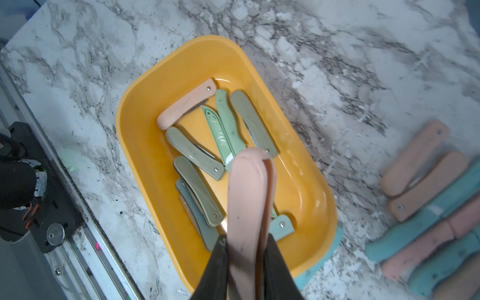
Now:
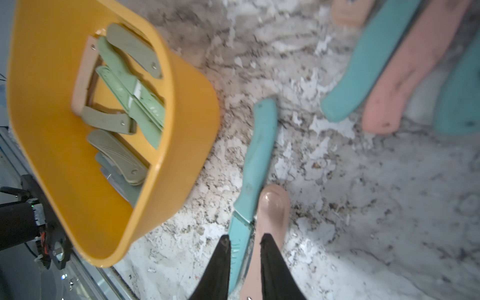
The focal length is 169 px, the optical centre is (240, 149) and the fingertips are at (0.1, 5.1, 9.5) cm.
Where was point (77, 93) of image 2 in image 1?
[171, 111]
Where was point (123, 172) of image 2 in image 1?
[207, 213]
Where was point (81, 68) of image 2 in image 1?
[187, 95]
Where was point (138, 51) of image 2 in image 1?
[255, 129]
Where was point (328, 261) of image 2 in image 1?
out of view
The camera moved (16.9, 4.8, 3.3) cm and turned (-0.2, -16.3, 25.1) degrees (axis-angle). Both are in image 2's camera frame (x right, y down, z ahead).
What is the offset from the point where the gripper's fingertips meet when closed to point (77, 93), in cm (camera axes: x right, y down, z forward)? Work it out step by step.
Same point in image 1: (171, 111)
Lens distortion: small
With the camera's turn undone = (171, 111) rotated by (0.2, 16.3, -25.1) degrees = (212, 134)
Parallax in x = 212 − 77 = 135 px
Pixels from centre = 212 − 240 = -28 px
Depth = (focal length × move right − pixels from centre × move ahead) / parallax = (169 × 16.9 − (-28) × 3.3) / 135 = (2856.1 − (-92.4)) / 135 = 2948.5 / 135 = 21.8 cm
Right of the camera ≈ -21.2 cm
Down from the camera ≈ -6.8 cm
Offset = (right, down, depth) − fingertips = (-21.2, -6.8, 21.8) − (0.1, 5.1, 9.5) = (-21.3, -11.9, 12.3) cm
If I closed now, would that point be between the fingertips? no
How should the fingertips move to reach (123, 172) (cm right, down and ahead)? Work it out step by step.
Same point in image 1: (207, 213)
Lens distortion: small
With the camera's turn undone = (207, 213) rotated by (0.2, 16.3, -25.1) degrees = (284, 210)
Parallax in x = 284 − 123 = 161 px
Pixels from centre = 284 − 240 = 44 px
Depth = (focal length × move right − pixels from centre × move ahead) / parallax = (169 × 16.9 − 44 × 3.3) / 161 = (2856.1 − 145.2) / 161 = 2710.9 / 161 = 16.8 cm
Right of the camera = (x − centre x) × depth / focal length = (123 − 240) × 16.8 / 169 = -11.6 cm
Down from the camera = (y − centre y) × depth / focal length = (172 − 149) × 16.8 / 169 = 2.3 cm
Offset = (right, down, depth) − fingertips = (-11.6, 2.3, 16.8) − (0.1, 5.1, 9.5) = (-11.7, -2.8, 7.3) cm
If I closed now, would that point be between the fingertips? no
